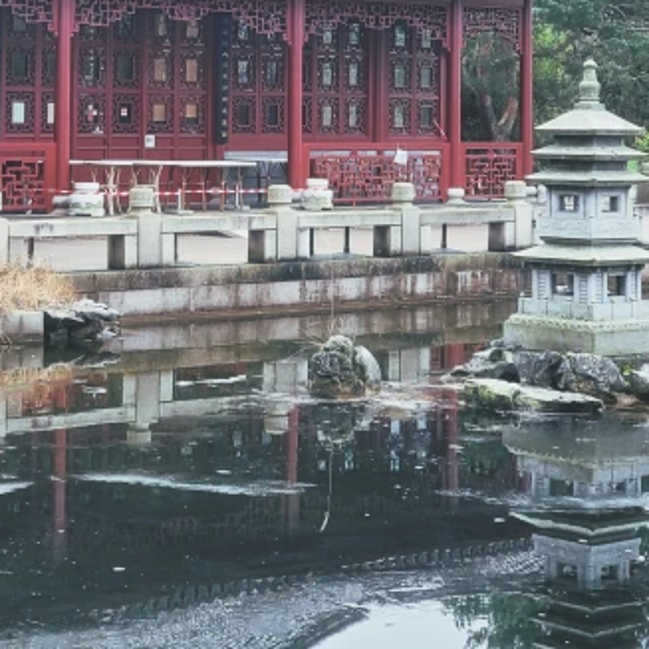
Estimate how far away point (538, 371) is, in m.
13.945
